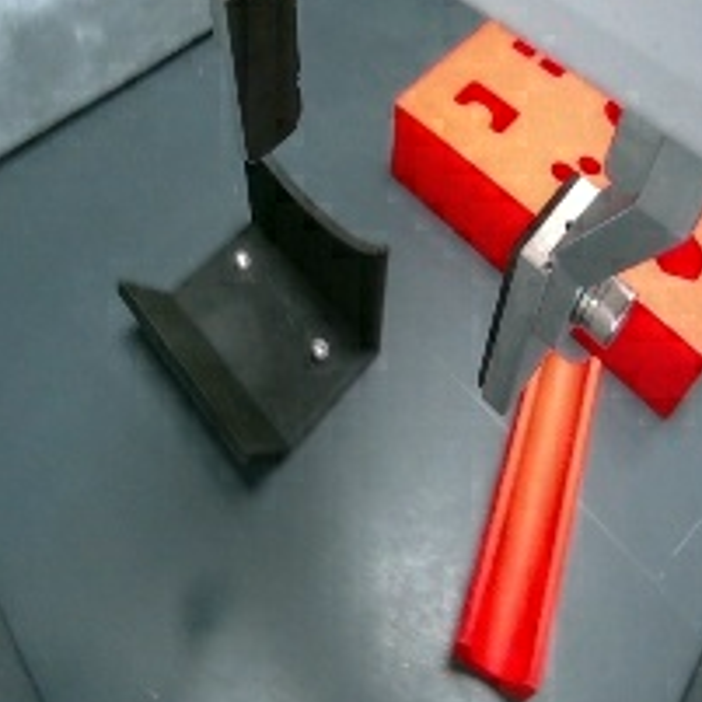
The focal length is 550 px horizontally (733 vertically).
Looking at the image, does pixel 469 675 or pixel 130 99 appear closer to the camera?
pixel 469 675

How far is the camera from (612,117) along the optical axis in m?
0.395

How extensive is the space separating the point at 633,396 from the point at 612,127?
14.0 cm

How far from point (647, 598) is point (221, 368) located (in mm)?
252

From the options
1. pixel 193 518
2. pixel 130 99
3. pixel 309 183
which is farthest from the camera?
pixel 130 99

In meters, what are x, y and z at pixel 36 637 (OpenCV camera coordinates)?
(-0.156, 0.107, 0.269)

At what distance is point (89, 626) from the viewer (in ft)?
0.890

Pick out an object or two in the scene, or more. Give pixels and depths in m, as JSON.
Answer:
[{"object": "board", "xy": [494, 155], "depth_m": 0.354}, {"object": "fixture", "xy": [263, 333], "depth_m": 0.342}]

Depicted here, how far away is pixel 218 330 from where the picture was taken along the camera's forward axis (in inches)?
13.48

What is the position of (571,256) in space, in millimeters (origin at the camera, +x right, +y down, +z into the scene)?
(40, -13, 99)

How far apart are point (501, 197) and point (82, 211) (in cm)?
29.6

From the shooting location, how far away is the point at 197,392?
0.952 ft

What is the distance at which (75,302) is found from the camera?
0.358 meters

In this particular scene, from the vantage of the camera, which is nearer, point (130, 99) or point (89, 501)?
point (89, 501)

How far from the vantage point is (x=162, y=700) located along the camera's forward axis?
0.258 metres

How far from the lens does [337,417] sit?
325mm

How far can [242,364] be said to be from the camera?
33.2cm

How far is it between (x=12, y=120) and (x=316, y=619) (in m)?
0.360
